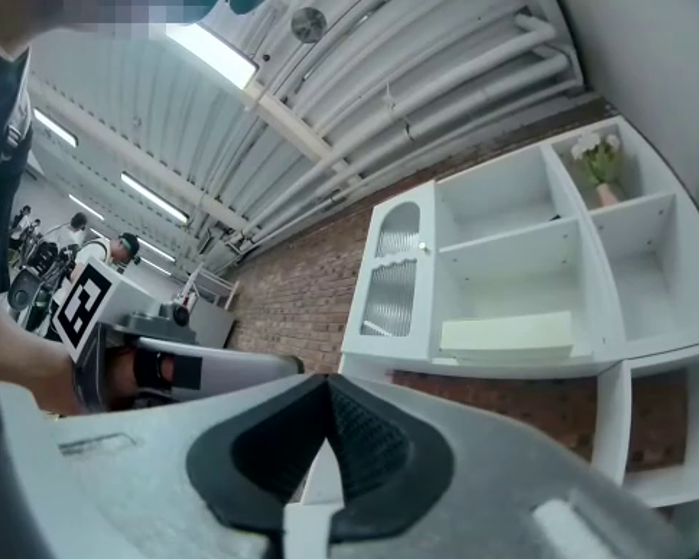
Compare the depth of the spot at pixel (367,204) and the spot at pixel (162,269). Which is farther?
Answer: spot at pixel (162,269)
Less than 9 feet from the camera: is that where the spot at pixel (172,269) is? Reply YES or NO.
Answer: NO
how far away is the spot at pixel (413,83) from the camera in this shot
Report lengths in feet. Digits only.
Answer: 3.9
